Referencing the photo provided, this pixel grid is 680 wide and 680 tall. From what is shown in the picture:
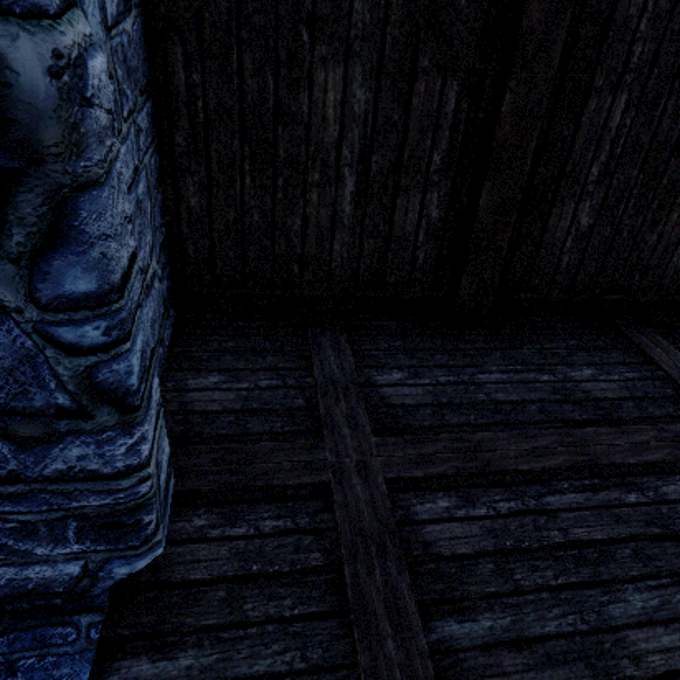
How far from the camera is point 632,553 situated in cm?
280

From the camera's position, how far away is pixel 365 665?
222cm

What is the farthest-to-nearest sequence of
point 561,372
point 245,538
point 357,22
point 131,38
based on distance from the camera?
point 561,372 → point 357,22 → point 131,38 → point 245,538

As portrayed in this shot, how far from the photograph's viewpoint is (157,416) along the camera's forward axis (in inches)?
88.6

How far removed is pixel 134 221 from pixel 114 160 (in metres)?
1.46

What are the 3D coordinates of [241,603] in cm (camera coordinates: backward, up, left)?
(-245, -121, 44)

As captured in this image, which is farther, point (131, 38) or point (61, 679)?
point (131, 38)

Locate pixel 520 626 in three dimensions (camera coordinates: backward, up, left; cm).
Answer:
(-243, -135, -86)

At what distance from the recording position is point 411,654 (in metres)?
2.27

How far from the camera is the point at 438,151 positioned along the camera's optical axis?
388cm

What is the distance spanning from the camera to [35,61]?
4.08 feet

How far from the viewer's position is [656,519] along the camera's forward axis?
3.01 metres

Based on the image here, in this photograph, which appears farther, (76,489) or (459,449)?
(459,449)

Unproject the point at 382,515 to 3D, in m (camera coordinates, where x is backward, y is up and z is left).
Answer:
(-2.87, -0.96, -0.24)

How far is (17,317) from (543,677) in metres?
2.47

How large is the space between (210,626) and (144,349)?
4.25 feet

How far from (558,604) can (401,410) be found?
154 centimetres

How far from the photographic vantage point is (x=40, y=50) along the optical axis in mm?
1245

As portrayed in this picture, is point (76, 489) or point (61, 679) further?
point (61, 679)

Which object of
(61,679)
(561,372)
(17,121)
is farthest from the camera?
(561,372)

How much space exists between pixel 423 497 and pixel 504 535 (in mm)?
486

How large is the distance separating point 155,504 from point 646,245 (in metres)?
4.48

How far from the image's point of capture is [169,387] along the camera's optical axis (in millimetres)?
3691
